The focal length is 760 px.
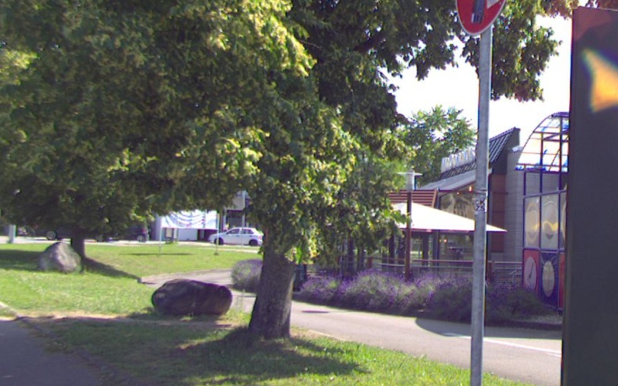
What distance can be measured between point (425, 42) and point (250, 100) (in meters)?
4.89

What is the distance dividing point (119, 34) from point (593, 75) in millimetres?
2801

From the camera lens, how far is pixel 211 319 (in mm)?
11406

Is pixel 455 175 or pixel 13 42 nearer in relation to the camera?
pixel 13 42

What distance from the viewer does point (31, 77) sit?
4.90 metres

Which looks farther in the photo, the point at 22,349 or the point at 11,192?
the point at 11,192

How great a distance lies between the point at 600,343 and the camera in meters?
11.7

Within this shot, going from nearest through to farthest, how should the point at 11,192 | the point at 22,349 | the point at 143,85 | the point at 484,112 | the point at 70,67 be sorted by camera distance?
the point at 484,112 → the point at 143,85 → the point at 70,67 → the point at 22,349 → the point at 11,192

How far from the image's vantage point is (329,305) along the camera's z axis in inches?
727

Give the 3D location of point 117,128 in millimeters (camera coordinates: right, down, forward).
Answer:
(-1163, -384, 5022)

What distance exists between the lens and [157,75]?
4545 millimetres

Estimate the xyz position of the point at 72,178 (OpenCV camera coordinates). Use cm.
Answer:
(-135, -8, 475)

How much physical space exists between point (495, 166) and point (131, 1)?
240cm

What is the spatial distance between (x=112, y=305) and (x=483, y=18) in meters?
9.73

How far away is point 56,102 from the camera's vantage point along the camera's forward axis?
16.6 ft

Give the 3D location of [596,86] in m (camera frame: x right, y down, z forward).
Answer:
(1.83, -0.66, 4.62)

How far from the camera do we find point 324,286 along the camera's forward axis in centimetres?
1884

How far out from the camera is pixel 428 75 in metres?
9.53

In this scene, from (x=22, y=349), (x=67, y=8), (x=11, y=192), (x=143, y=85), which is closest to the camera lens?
(x=67, y=8)

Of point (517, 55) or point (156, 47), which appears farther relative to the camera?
point (517, 55)

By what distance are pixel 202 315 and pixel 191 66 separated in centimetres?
725

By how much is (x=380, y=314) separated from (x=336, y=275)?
3.83m

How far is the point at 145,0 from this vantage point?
4.78 m
